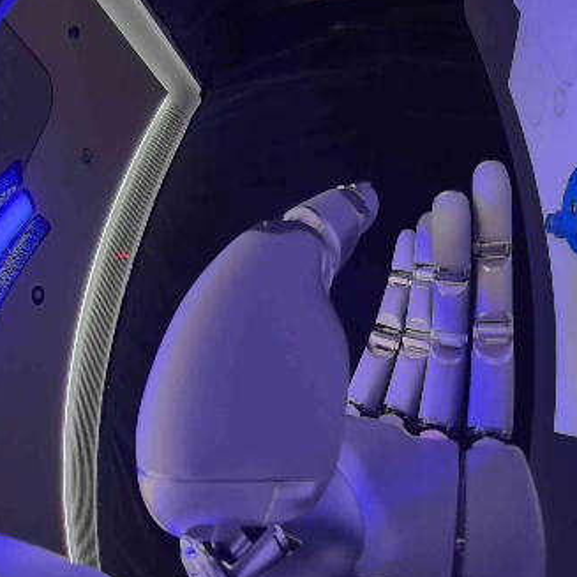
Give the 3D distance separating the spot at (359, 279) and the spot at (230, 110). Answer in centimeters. approx. 107.9 cm
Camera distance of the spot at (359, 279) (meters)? approx. 0.693 m
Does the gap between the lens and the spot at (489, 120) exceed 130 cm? no
